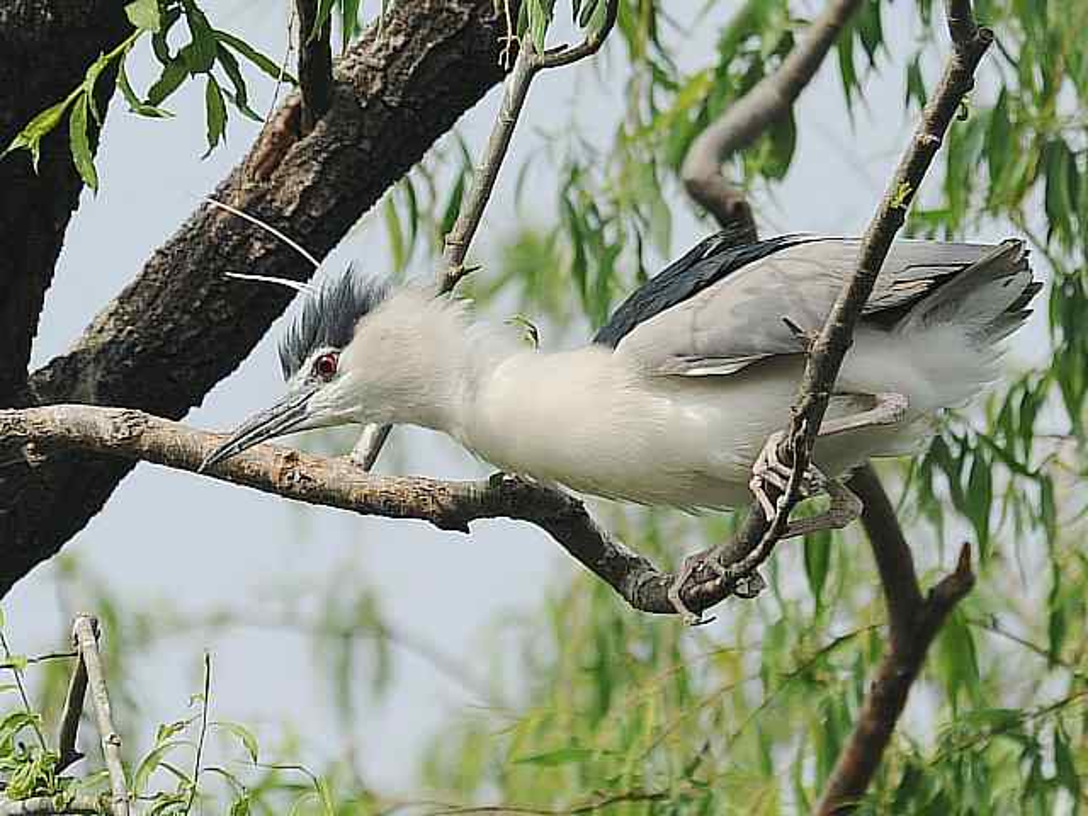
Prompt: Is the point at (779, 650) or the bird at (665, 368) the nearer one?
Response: bird at (665, 368)

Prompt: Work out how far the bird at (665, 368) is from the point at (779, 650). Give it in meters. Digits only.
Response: 0.69

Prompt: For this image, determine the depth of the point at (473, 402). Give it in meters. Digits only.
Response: 1.94

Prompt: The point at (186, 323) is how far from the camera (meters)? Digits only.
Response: 2.11

